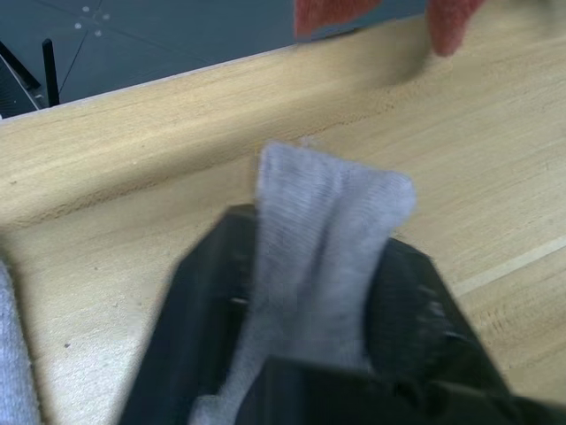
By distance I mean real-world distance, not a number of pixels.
- est. distance the spot at pixel (529,296) to the spot at pixel (377,40): 4.1 in
- the spot at pixel (244,104) z-depth: 4.7 in
- depth at the spot at pixel (377,40): 5.2 in
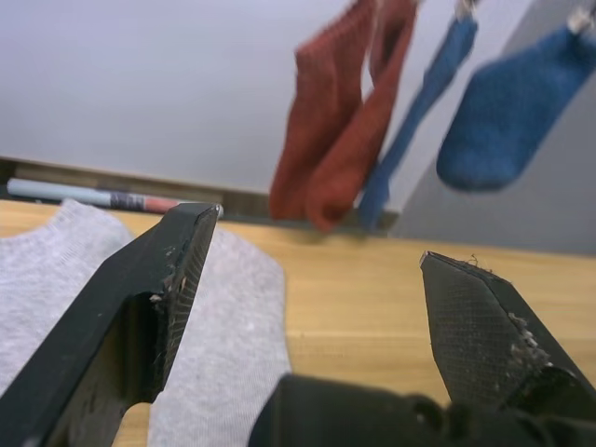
- est. distance the spot at pixel (439,358) to the spot at pixel (152,297): 2.8 in
- the spot at pixel (328,52) z-depth: 8.8 in
- depth at the spot at pixel (152,297): 2.4 in
